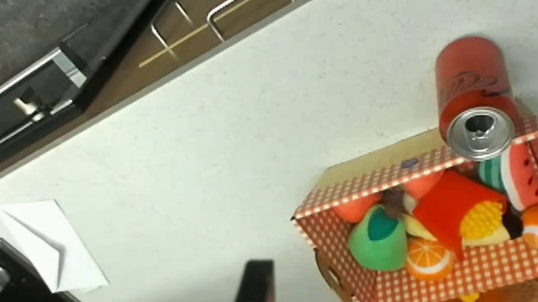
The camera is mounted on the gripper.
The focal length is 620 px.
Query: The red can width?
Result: about 6.3 centimeters
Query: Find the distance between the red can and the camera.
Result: about 50.6 centimeters
